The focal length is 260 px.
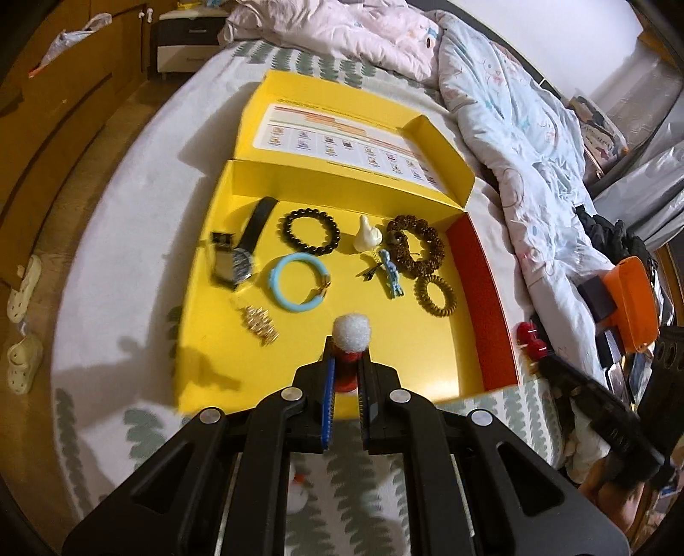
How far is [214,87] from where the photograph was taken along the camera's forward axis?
1.208ft

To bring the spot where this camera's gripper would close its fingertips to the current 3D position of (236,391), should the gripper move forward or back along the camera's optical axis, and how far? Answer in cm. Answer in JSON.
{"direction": "forward", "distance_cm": 7.2}

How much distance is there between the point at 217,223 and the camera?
24.3cm

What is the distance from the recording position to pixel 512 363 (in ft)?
0.821

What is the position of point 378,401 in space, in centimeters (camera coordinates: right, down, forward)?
(1.1, 3.8, 7.6)

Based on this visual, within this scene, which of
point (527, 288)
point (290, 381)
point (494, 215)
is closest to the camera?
point (290, 381)

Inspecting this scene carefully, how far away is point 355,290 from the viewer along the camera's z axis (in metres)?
0.286

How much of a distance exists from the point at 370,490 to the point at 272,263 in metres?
0.264

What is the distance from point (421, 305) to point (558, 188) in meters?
0.950

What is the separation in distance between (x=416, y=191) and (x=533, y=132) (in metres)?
1.138

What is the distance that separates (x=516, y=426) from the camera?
0.939 ft

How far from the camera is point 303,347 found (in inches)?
9.48

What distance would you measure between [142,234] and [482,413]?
32.1 cm

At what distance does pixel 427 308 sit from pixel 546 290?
284 millimetres

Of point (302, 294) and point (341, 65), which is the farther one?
point (341, 65)

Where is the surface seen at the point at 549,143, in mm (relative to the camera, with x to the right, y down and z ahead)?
(1035, -678, 894)

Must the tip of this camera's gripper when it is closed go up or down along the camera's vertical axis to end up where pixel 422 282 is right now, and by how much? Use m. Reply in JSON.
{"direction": "up", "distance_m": 0.031}

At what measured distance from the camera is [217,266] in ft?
0.717

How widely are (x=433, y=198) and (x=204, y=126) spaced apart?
35.9 centimetres

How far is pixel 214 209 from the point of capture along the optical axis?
0.220 m

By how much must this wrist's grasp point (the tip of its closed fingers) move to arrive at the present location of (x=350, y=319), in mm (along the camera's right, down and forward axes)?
(3, -20, -38)

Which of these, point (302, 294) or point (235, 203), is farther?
point (235, 203)

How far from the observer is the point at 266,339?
0.763ft

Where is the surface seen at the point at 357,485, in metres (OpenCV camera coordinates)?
(0.014, 0.208, 0.207)

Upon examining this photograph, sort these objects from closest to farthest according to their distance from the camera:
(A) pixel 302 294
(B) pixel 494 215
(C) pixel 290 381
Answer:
1. (C) pixel 290 381
2. (A) pixel 302 294
3. (B) pixel 494 215

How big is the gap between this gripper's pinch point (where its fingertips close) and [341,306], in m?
0.142

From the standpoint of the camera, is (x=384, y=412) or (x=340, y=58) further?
(x=340, y=58)
